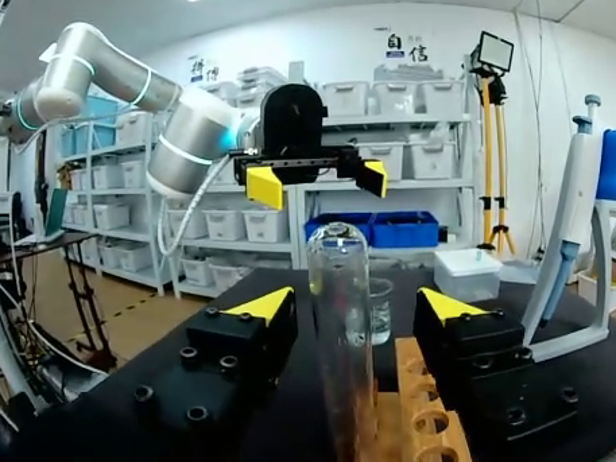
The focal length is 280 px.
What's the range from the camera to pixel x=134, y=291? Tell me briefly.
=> The camera sees pixel x=134, y=291 at a depth of 2355mm.
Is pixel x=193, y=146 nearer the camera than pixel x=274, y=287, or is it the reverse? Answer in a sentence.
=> In this photo, of pixel x=193, y=146 and pixel x=274, y=287, the one closer to the camera is pixel x=193, y=146.
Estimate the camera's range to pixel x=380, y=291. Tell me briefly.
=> The estimated depth of pixel x=380, y=291 from the camera is 367mm.
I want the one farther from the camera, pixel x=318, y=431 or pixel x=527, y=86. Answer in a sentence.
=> Of the pair pixel x=318, y=431 and pixel x=527, y=86, the one farther out is pixel x=527, y=86.
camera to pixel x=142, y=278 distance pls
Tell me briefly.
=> The picture puts pixel x=142, y=278 at a depth of 2425mm.
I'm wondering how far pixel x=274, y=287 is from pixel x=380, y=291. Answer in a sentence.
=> The actual distance between pixel x=380, y=291 and pixel x=274, y=287 is close to 304mm.
